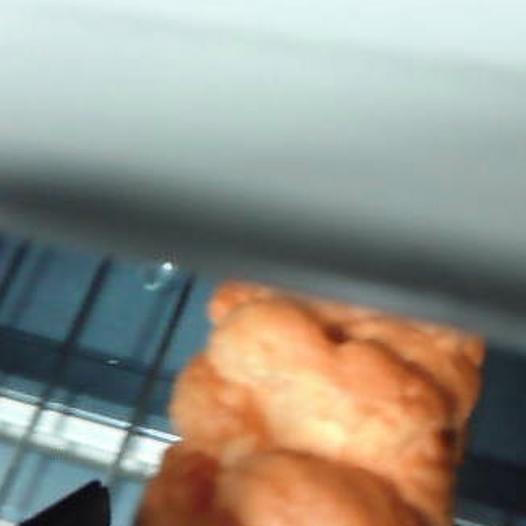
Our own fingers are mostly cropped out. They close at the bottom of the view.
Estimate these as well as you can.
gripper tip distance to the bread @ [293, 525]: 1.6 cm
